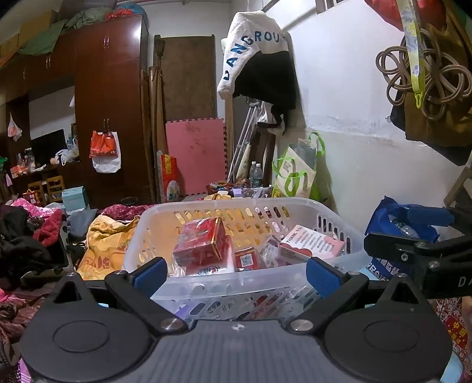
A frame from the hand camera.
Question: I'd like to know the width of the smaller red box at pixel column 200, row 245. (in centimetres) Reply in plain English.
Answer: To grasp the smaller red box at pixel column 200, row 245, the gripper must open about 5.4 cm.

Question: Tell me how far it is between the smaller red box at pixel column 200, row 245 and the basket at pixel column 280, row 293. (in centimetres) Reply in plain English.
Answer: The Euclidean distance from the smaller red box at pixel column 200, row 245 to the basket at pixel column 280, row 293 measures 9.6 cm.

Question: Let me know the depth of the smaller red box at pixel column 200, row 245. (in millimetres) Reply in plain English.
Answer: Seen from the camera, the smaller red box at pixel column 200, row 245 lies at a depth of 220 mm.

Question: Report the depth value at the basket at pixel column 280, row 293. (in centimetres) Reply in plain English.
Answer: Seen from the camera, the basket at pixel column 280, row 293 lies at a depth of 21.3 cm.

